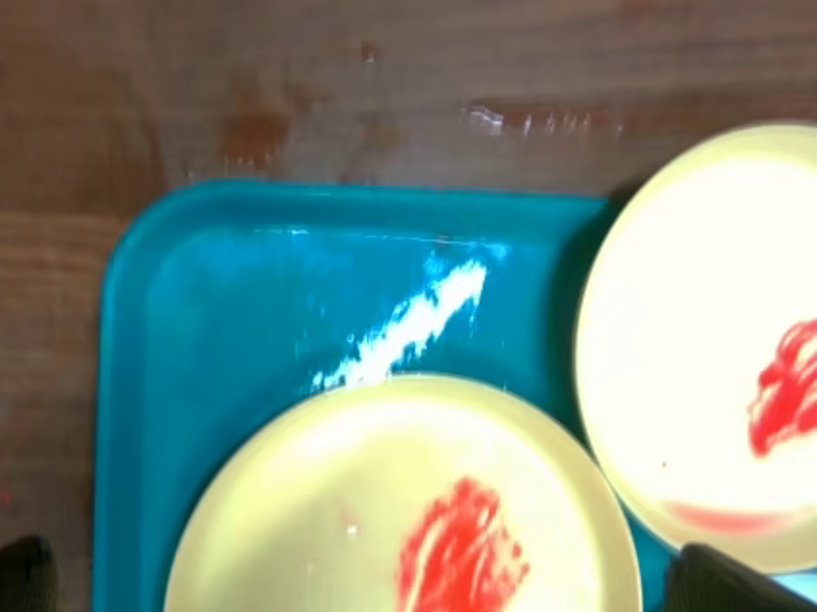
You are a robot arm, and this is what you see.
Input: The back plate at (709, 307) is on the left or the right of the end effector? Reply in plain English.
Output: Right, judging by the image.
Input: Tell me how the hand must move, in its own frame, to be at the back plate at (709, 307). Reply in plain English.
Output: The gripper should go 15.1 centimeters right, 3.1 centimeters down and 18.1 centimeters forward.
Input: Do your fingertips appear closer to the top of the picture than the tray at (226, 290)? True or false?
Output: False.
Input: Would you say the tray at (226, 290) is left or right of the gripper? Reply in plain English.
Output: Left, I think.
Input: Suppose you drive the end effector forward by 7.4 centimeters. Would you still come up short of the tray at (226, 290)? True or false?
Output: True
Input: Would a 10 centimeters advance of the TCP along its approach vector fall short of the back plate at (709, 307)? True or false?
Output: True
